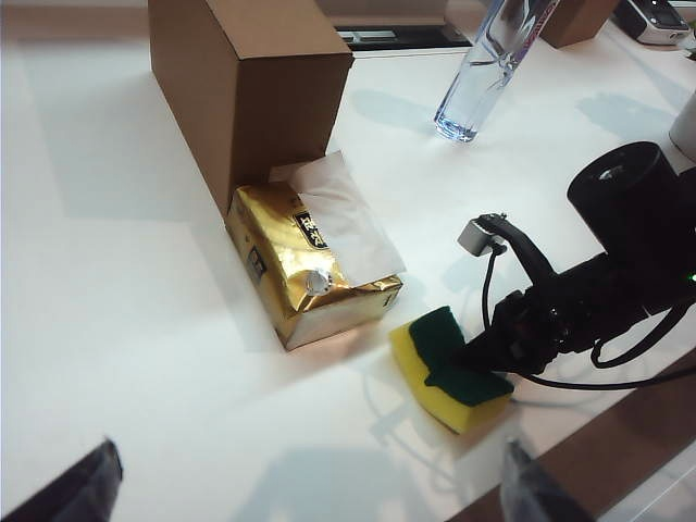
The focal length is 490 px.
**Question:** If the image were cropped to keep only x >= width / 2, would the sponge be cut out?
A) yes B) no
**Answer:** B

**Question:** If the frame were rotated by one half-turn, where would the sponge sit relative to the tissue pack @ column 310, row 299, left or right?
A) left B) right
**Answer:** A

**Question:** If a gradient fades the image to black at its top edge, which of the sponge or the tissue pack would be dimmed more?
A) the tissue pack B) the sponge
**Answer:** A

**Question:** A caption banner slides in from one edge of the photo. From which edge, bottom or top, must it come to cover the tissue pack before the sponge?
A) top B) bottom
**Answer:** A

